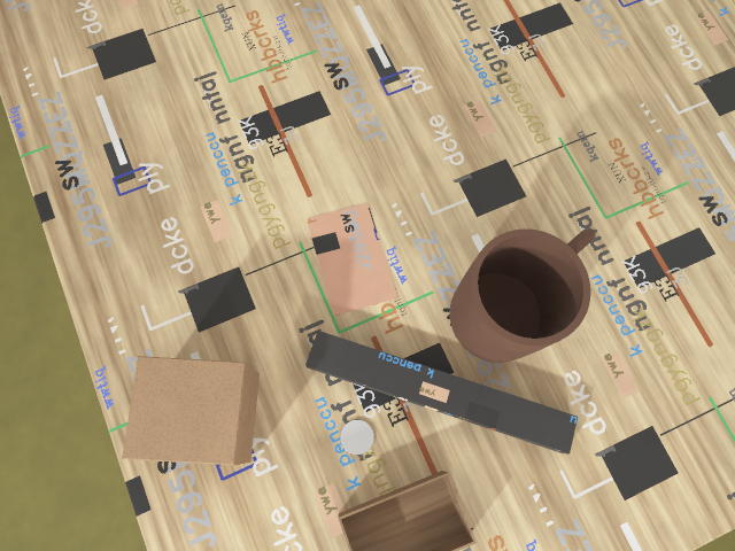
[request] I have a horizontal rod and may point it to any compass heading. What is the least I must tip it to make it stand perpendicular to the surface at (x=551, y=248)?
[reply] 1°.
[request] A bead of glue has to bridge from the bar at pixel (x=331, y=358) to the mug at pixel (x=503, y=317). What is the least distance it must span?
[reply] 0.021 meters.
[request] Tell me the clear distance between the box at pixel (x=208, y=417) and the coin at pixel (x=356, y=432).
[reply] 0.066 meters.
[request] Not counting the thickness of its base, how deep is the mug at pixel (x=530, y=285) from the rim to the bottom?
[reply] 0.088 meters.
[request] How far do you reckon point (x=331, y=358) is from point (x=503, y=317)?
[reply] 0.142 meters.
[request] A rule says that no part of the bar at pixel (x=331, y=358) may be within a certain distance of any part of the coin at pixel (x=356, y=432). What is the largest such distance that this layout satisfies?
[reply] 0.025 meters.
